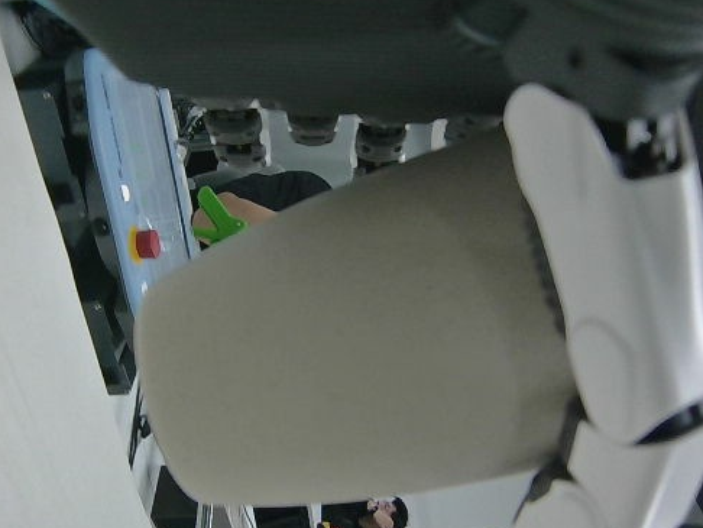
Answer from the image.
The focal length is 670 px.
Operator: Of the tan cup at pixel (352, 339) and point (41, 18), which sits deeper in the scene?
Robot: point (41, 18)
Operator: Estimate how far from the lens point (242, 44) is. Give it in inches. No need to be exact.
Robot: 3
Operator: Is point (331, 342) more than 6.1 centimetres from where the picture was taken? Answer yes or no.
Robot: Yes
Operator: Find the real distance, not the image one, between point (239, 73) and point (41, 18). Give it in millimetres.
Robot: 527
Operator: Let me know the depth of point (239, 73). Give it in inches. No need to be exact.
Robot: 4
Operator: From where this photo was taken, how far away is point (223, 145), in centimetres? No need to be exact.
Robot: 18
